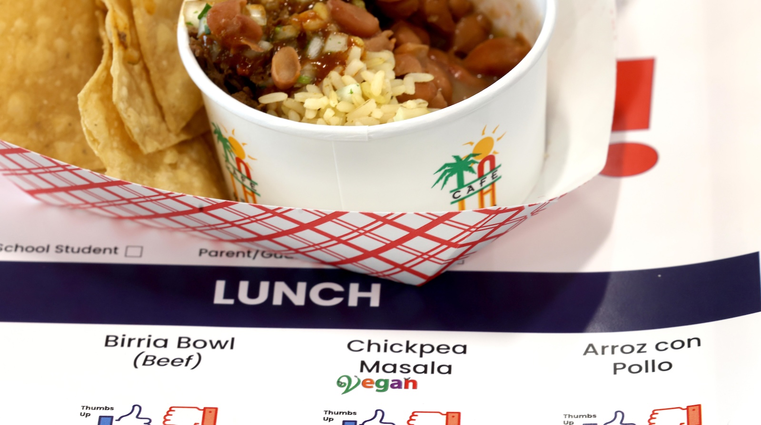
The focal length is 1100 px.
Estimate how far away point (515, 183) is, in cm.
28.8
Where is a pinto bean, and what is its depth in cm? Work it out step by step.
Pixel: (496, 55)
Edge pixels: (464, 65), (529, 45)
Apparent size = √((529 - 464)² + (65 - 45)²) = 68 px
Physical size ≈ 1.8 cm
Distance = focal length · physical size / apparent size = 1100 · 1.8 / 68 = 29.1 cm
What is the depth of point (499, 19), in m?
0.30
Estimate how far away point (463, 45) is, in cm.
29.8
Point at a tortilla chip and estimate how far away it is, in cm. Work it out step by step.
Pixel: (127, 153)
Edge pixels: (80, 96), (224, 198)
Apparent size = √((224 - 80)² + (198 - 96)²) = 176 px
Physical size ≈ 4.6 cm
Distance = focal length · physical size / apparent size = 1100 · 4.6 / 176 = 28.8 cm
